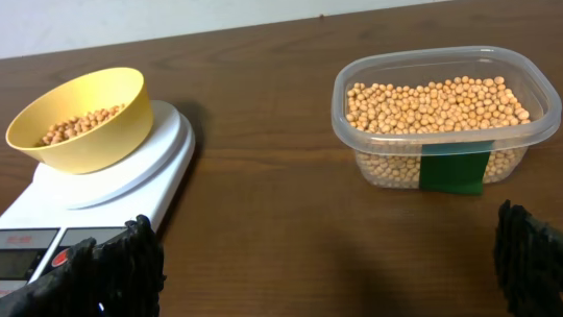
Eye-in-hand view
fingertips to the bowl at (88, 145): 25.6 centimeters
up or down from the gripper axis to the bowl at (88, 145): down
